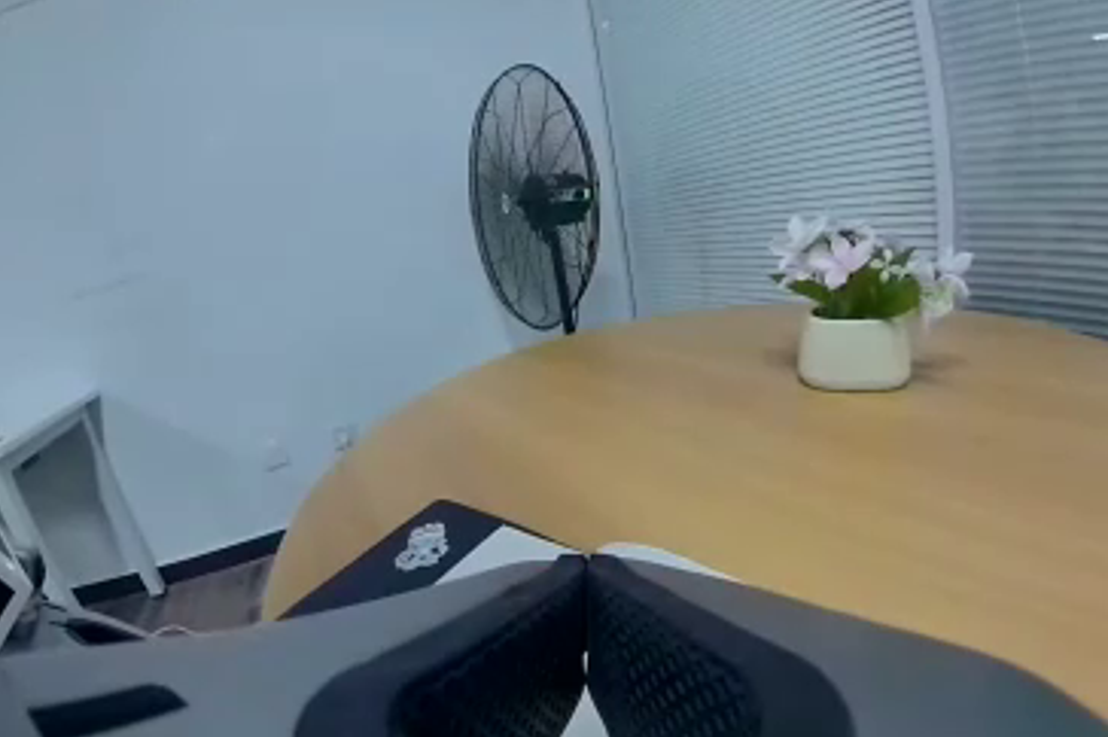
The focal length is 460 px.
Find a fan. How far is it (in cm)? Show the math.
Location: (534, 181)
Endpoints: (470, 199), (595, 199)
Size in pixels = 595 - 470 = 125 px
Real size ≈ 39.0 cm
Depth = focal length × real size / size in pixels = 460 × 39.0 / 125 = 143.5 cm
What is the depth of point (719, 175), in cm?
123.9
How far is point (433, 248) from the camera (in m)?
1.598
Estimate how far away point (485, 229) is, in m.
1.406
